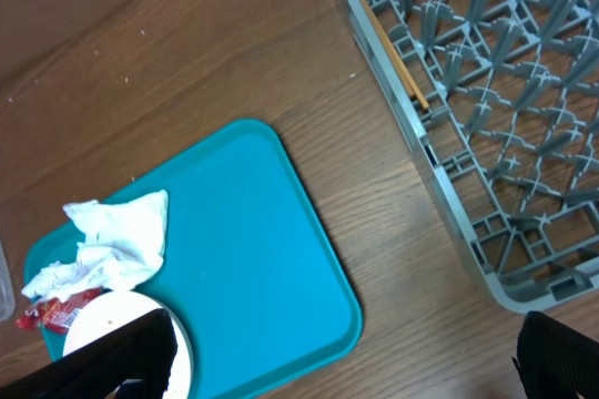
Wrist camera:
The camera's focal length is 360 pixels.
Input: Would the fingers be to the left of the grey dish rack located at (564, 183) in this picture?
a. No b. Yes
Output: b. Yes
Input: To get to the grey dish rack located at (564, 183) in this view, which way must the teal tray located at (251, 283) slide, left or right?
a. right b. left
Output: a. right
Input: To head to the grey dish rack located at (564, 183), should the teal tray located at (251, 283) move down or up in the image?
a. down b. up
Output: b. up
Input: Would the fingertips move past the teal tray located at (251, 283) with the gripper advancing 12 centimetres?
a. No b. Yes
Output: a. No
